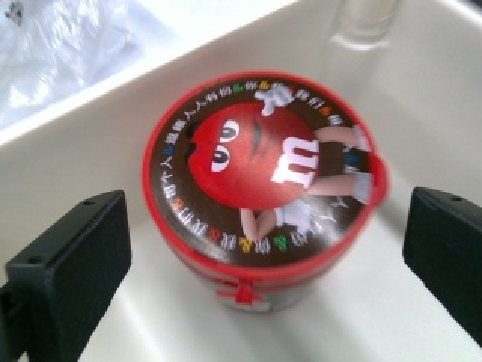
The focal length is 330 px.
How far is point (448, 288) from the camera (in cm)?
7.7
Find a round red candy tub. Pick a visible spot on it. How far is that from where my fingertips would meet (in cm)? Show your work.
Where the fingertips would meet: at (264, 200), depth ≈ 11.2 cm
Round red candy tub: at (262, 160), depth ≈ 8.8 cm
Ahead = object depth - fingertip depth = 8.8 - 11.2 = -2.4 cm
Right of the fingertips ≈ -0.2 cm
Down from the fingertips ≈ -1.2 cm
Straight-line distance = sqrt(ahead^2 + right^2 + down^2) = sqrt((-2.4)^2 + (-0.2)^2 + (-1.2)^2) = 2.7 cm
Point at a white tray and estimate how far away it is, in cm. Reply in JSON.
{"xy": [449, 91], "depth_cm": 12.3}
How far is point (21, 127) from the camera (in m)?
0.091
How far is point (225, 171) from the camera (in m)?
0.087
